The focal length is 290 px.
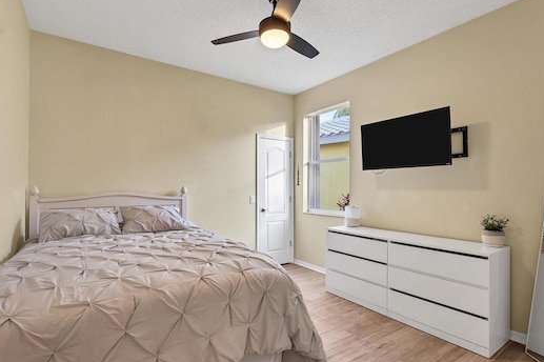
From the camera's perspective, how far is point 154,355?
124 centimetres

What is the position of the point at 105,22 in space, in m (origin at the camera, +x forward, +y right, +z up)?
(2.68, -1.57, 1.49)

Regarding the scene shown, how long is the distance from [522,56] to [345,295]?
271 centimetres

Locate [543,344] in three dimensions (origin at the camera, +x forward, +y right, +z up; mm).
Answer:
(2169, 1962, -1187)

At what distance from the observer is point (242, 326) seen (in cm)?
152

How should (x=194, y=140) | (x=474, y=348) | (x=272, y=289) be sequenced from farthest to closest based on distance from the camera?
1. (x=194, y=140)
2. (x=474, y=348)
3. (x=272, y=289)

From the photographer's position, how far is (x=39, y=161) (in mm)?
2815

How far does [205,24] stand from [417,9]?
1.88 metres

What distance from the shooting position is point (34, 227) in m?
2.69

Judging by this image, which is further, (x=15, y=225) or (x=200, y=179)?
(x=200, y=179)

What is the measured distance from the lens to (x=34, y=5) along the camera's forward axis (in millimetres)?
2427

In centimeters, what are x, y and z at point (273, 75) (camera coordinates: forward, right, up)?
(397, 1, 144)

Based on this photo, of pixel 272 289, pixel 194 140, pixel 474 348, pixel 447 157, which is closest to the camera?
pixel 272 289

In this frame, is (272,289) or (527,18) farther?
(527,18)

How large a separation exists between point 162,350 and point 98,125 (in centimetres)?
272

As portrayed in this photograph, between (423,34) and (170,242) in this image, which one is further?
(423,34)

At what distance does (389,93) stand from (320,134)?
1.39 m

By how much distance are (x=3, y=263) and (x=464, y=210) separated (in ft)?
12.0

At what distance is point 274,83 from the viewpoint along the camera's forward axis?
14.1 feet

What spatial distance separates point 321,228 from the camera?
14.0ft

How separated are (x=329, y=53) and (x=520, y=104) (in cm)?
182

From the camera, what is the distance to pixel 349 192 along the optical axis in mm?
3906

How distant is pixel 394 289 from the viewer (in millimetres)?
2789
